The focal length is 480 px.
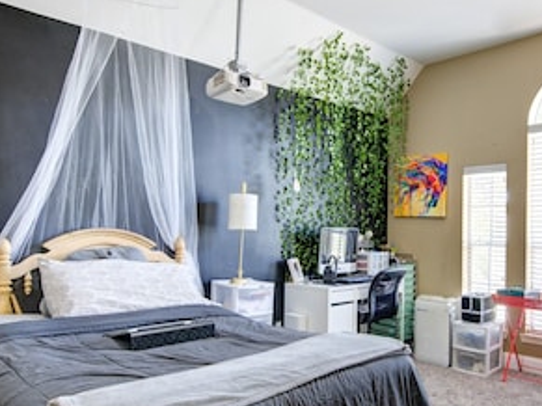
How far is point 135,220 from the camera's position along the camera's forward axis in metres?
3.48

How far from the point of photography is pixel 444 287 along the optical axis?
4583 millimetres

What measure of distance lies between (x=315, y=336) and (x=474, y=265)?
2.79 meters

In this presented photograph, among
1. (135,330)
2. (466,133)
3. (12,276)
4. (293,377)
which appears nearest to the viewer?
(293,377)

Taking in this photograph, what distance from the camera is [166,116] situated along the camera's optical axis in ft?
10.9

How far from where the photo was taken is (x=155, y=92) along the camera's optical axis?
10.8ft

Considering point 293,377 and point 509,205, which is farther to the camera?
point 509,205

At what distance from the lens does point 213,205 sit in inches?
160

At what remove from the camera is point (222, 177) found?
162 inches

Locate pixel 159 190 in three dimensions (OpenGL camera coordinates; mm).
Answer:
(-709, 71, -3373)

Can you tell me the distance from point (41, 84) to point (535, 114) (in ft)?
12.4

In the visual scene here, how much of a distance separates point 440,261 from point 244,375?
349 centimetres

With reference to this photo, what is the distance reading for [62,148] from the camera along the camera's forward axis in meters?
2.98

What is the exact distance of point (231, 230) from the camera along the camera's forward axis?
4104 mm

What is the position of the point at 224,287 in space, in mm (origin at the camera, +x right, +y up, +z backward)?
(-324, -661, -3765)

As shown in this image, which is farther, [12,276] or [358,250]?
[358,250]

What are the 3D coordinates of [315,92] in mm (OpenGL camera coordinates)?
(451, 1013, -4481)

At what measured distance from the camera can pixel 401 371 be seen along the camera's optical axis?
6.36 ft

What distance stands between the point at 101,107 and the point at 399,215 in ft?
10.3

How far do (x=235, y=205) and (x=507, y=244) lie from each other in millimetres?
2423

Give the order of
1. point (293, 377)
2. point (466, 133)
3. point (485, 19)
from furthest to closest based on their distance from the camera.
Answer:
point (466, 133), point (485, 19), point (293, 377)

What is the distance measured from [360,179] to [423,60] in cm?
136
